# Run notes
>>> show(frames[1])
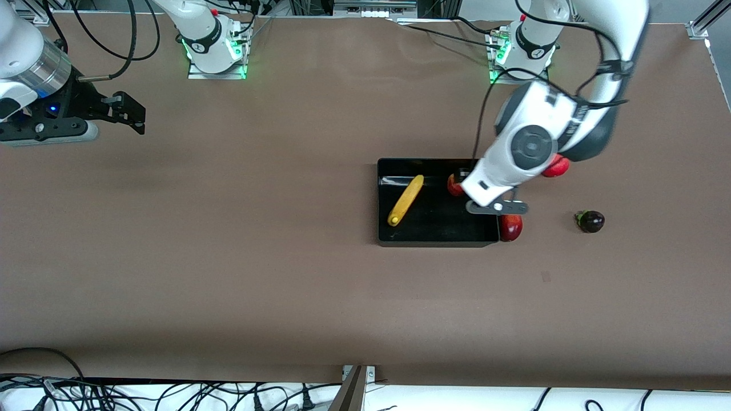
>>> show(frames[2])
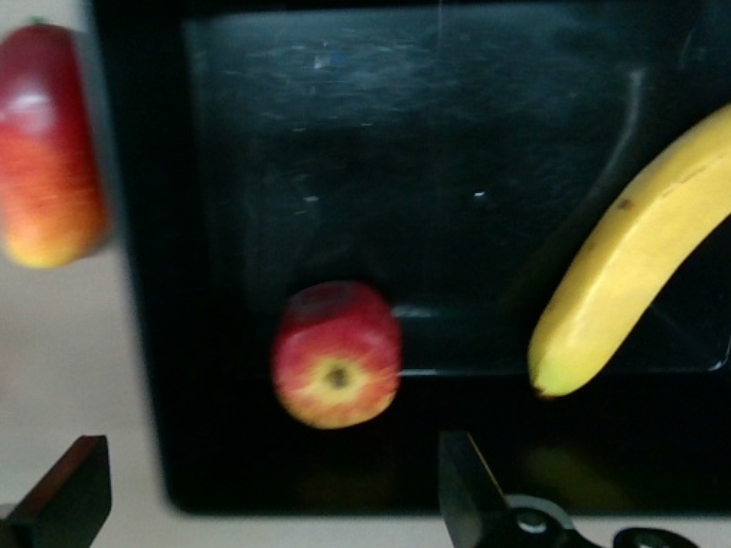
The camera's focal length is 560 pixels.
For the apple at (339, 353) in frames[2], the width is 6.4 centimetres.
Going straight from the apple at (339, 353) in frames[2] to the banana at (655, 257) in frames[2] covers 16.0 centimetres.
